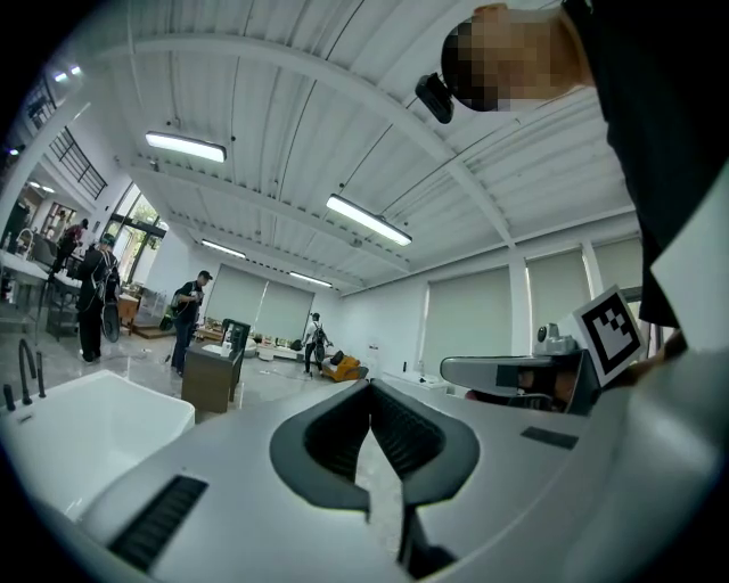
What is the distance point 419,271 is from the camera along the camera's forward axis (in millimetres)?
3262

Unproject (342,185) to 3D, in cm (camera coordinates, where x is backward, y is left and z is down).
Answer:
(-187.8, 30.4, -130.7)

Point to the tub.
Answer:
[68, 434]

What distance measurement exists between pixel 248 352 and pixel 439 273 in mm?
5235

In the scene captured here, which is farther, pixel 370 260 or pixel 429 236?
pixel 370 260

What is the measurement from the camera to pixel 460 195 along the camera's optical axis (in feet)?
5.501

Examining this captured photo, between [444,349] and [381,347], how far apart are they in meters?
1.546

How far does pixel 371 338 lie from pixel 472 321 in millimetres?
2427

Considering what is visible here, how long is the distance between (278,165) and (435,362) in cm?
367.6

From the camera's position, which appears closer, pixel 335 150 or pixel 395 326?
pixel 335 150

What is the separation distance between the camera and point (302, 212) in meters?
2.414

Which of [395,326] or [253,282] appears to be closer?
[395,326]

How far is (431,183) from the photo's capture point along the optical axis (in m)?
1.649

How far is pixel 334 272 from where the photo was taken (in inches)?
179.60

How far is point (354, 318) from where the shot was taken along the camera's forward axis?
16.958ft

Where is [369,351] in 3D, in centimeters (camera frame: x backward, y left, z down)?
(-372.7, -5.0, 131.6)

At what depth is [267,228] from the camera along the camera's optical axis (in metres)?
3.038

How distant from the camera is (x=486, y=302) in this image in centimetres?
233.9
